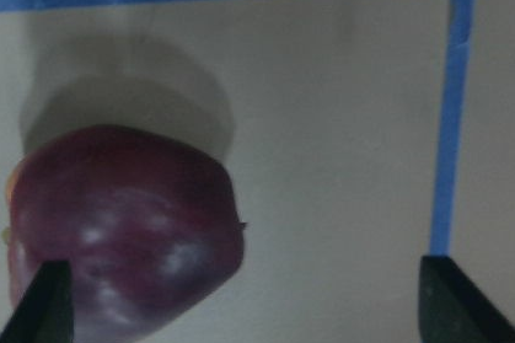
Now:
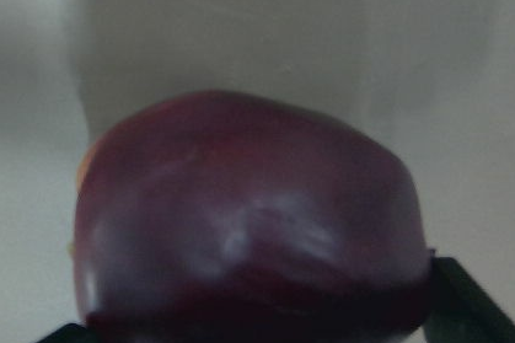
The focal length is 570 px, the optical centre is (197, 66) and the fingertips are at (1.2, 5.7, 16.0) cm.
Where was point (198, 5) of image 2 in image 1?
[85, 72]
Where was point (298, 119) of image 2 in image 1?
[157, 140]
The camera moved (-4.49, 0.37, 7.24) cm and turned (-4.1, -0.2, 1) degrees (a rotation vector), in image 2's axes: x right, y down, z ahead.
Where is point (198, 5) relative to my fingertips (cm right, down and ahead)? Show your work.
Match in image 1: (85, 72)
Lens distortion: small
Corrected for the turn = (85, 72) rotated by (4.1, 0.2, -1) degrees = (87, 33)
Parallax in x = 87 - 198 = -111 px
Pixels from centre = 87 - 197 = -110 px
Depth = (focal length * move right - pixels from centre * move ahead) / parallax = (570 * (-4.49) - (-110) * 7.24) / (-111) = (-2559.3 - (-796.4)) / (-111) = -1762.9 / (-111) = 15.9 cm
Right of the camera = (x - centre x) * depth / focal length = (198 - 197) * 15.9 / 570 = 0.0 cm
Down from the camera = (y - centre y) * depth / focal length = (5 - 66) * 15.9 / 570 = -1.7 cm
Offset = (right, down, depth) - fingertips = (0.0, -1.7, 15.9) - (1.2, 5.7, 16.0) = (-1.2, -7.4, -0.1) cm
Between the fingers? no
